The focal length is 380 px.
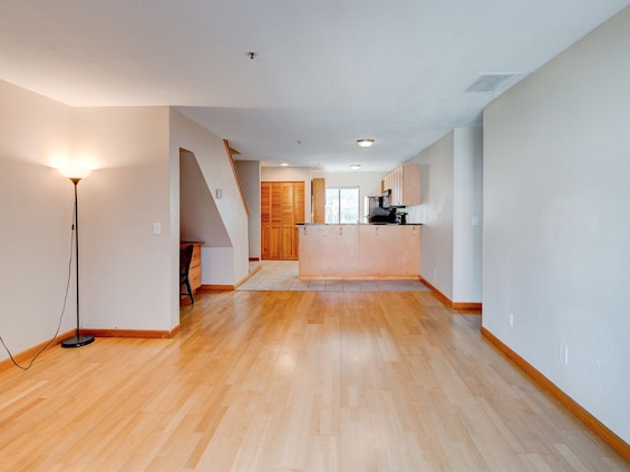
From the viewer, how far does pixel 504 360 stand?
3.52 m

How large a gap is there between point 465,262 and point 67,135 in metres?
5.04

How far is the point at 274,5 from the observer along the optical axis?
210 centimetres

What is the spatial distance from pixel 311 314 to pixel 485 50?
11.6 ft

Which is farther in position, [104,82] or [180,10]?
[104,82]

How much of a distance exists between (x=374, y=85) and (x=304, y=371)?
2.55 meters

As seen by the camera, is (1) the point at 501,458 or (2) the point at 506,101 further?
(2) the point at 506,101

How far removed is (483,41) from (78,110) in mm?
3927

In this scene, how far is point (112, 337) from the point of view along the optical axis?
13.6 feet

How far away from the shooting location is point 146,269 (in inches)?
162

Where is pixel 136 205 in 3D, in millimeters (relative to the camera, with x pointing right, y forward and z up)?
(-1927, 4100, 331)

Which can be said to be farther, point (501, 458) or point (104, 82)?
point (104, 82)

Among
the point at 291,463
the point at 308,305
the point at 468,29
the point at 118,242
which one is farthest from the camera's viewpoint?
the point at 308,305

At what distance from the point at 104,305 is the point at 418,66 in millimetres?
3915

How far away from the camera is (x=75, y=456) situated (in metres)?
2.05

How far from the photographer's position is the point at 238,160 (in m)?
8.65

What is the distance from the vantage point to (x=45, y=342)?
3721 millimetres

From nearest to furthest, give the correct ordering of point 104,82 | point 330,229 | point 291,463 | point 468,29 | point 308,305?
1. point 291,463
2. point 468,29
3. point 104,82
4. point 308,305
5. point 330,229

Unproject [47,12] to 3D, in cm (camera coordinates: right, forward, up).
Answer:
(-152, 214, 126)

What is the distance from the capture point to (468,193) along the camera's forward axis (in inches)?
208

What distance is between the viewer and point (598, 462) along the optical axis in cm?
206

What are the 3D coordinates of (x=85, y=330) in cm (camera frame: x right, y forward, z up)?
(-253, 417, -104)

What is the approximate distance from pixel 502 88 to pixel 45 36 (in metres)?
3.62
